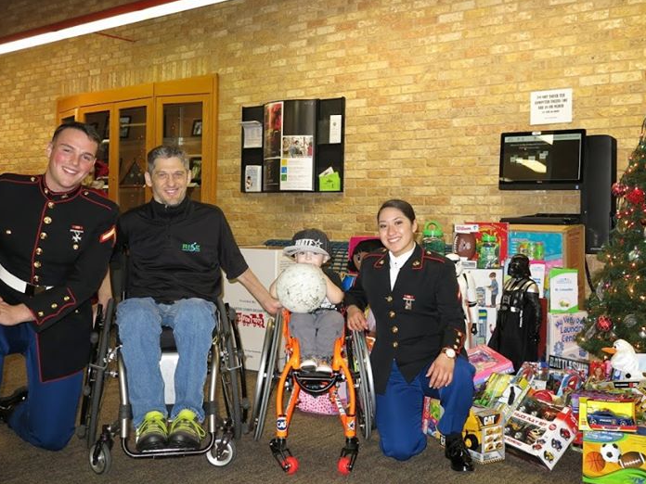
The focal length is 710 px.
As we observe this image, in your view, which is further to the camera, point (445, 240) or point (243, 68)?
point (243, 68)

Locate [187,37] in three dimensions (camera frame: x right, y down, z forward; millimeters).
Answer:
(-1495, -2257, 7813)

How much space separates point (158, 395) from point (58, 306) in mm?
567

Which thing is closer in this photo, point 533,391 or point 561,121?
point 533,391

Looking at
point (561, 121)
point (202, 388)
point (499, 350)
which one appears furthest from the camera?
point (561, 121)

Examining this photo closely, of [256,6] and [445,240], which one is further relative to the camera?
[256,6]

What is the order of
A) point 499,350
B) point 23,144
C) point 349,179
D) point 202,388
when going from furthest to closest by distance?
point 23,144 → point 349,179 → point 499,350 → point 202,388

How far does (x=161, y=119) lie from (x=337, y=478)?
5.92 metres

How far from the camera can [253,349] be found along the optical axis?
206 inches

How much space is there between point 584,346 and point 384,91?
304cm

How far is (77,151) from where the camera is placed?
304 cm

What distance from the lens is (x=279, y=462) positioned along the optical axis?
3.02 metres

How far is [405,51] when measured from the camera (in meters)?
6.13

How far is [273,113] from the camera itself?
6.96 m

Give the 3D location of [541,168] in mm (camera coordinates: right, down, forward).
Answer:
(1639, -553, 5210)

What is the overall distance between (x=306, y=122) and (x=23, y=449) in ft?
13.6

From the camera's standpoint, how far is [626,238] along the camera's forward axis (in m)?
4.15

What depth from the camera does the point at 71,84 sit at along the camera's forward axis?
9144mm

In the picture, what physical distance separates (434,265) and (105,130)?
6.54 metres

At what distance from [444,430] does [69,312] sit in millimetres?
1700

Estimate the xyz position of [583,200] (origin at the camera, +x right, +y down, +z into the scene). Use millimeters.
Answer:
(1889, -300, 5035)

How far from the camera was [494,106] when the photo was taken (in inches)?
221

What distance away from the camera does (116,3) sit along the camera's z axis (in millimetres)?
8502
